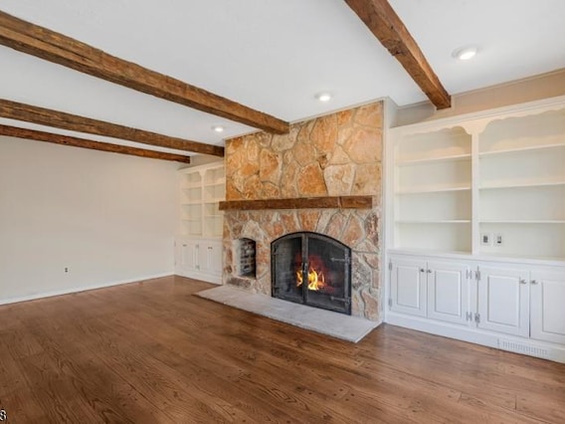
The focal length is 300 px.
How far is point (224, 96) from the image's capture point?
3366mm

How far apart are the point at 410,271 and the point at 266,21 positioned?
2.94m

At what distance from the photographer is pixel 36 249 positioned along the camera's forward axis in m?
4.71

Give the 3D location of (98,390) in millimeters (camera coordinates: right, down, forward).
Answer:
(-1418, 1376, 2245)

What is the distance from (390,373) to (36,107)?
479 centimetres

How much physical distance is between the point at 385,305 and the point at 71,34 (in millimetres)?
4021

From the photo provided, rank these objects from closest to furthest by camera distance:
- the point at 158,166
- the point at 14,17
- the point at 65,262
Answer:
the point at 14,17 < the point at 65,262 < the point at 158,166

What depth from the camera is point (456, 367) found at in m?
2.66

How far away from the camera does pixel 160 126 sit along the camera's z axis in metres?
4.46

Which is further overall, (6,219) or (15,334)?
(6,219)

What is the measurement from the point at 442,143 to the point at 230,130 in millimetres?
3032

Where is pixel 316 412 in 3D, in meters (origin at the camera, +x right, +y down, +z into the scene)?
(0.23, 1.36, 2.04)

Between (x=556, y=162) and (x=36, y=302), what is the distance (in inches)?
274

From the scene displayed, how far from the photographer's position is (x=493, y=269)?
120 inches

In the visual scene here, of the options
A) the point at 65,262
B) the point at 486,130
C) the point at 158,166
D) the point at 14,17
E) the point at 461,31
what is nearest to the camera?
the point at 14,17

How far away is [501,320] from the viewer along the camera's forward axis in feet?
9.91

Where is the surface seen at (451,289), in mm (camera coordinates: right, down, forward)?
(1794, 824, 3272)

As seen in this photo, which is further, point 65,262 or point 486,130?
point 65,262

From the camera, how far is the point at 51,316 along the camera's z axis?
12.7 feet

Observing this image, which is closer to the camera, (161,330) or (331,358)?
(331,358)

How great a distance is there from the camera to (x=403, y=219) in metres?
3.83

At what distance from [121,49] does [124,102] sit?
1.26 meters

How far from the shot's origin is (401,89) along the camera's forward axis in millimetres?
3315
